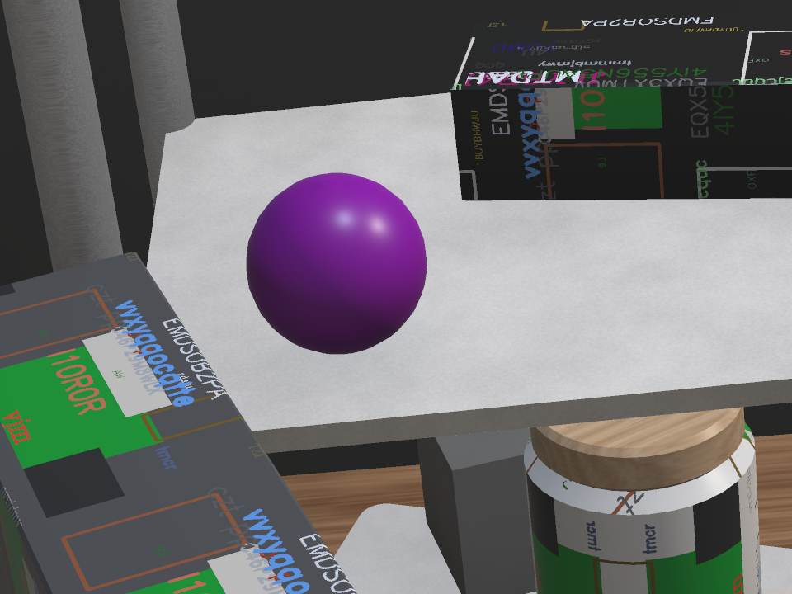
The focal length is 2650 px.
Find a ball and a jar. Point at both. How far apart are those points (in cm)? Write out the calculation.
Ball: at (336, 263), depth ≈ 66.2 cm
Jar: at (645, 506), depth ≈ 77.2 cm
Difference in the image plane ≈ 11.1 cm
Depth difference = 77.2 − 66.2 = 11.0 cm
Straight-line distance = √(difference in the image plane² + depth difference²) = √(11.1² + 11.0²) = 15.6 cm
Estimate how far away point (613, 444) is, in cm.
76.8
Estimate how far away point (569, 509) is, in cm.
78.0
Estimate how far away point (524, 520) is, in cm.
92.4
